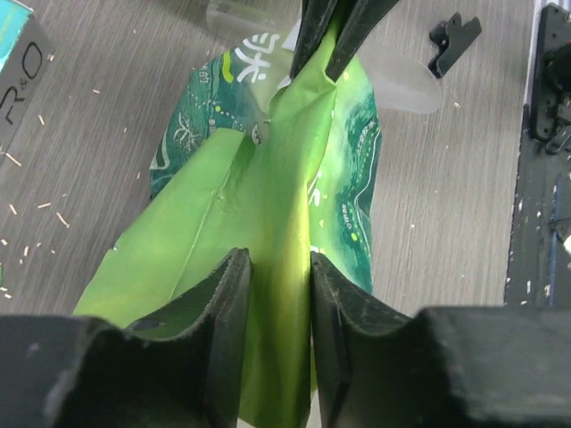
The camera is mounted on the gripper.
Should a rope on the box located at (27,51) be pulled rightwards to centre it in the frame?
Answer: yes
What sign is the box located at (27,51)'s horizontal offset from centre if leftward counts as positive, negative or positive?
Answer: positive
